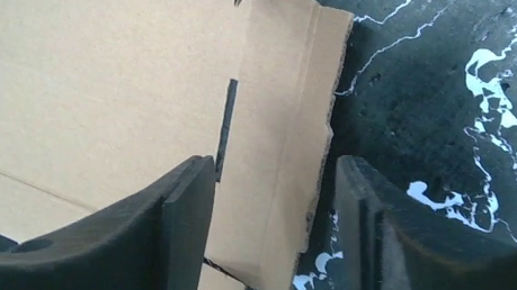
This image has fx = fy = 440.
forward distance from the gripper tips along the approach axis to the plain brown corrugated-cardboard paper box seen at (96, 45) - 8.5cm
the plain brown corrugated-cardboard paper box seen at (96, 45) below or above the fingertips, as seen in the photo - above
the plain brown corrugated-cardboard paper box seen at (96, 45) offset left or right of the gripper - 8.9cm left
